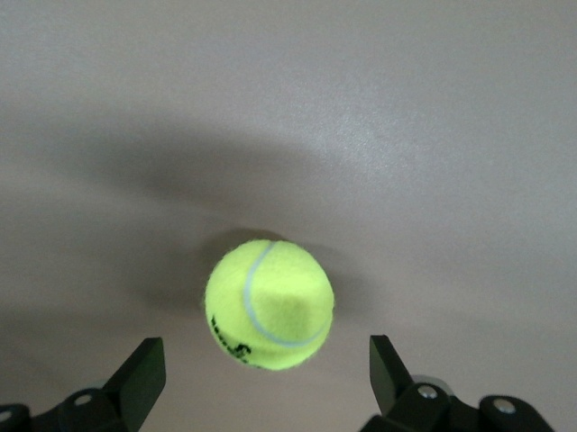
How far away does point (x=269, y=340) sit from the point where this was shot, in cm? Around 16 cm
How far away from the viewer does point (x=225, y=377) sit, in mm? Around 228 mm
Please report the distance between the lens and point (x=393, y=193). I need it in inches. Around 8 in
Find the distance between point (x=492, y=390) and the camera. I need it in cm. Around 24 cm
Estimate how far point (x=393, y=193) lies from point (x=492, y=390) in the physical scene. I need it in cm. Around 16 cm
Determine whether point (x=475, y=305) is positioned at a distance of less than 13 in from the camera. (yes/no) Yes
